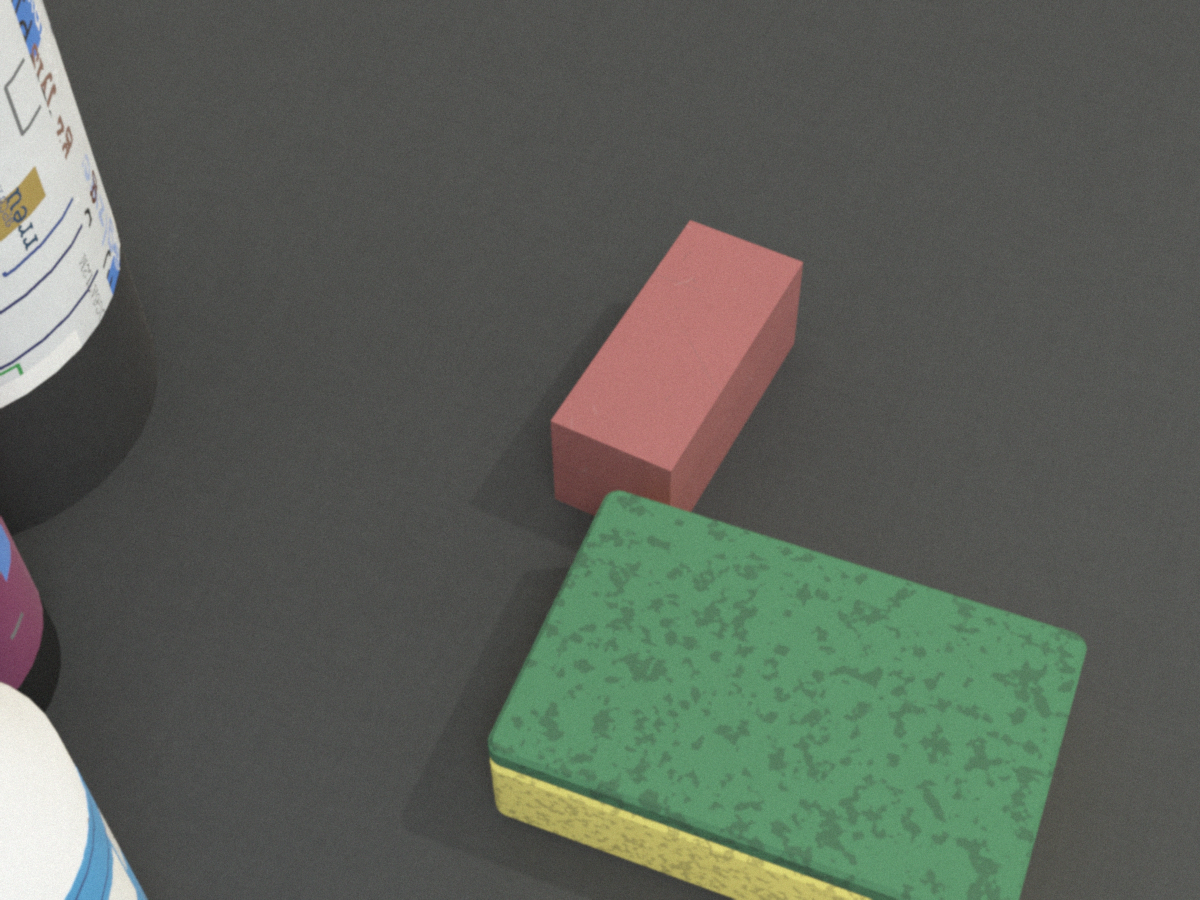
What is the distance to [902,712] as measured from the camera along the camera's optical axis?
33.8cm

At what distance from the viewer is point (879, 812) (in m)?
0.33

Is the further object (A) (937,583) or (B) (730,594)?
(A) (937,583)

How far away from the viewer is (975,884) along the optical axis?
1.040 ft

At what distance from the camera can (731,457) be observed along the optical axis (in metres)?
0.41

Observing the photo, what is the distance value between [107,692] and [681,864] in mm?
126

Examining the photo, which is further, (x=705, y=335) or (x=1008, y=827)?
(x=705, y=335)

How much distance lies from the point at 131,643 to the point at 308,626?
3.8 cm

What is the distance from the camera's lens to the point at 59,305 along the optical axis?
36.7 centimetres

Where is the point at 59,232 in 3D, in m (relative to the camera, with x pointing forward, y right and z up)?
(0.359, -0.108, 0.043)

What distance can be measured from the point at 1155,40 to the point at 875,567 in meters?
0.20

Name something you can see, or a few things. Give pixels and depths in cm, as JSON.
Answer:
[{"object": "block", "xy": [678, 373], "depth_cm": 38.7}]

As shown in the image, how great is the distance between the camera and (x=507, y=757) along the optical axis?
1.096 ft

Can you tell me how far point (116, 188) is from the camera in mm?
464

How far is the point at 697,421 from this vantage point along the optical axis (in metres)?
0.38

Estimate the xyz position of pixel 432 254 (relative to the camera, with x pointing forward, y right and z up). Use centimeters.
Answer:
(44.8, -4.2, 4.9)

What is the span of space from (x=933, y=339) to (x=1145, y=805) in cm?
12.5

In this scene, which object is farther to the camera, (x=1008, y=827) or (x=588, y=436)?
(x=588, y=436)
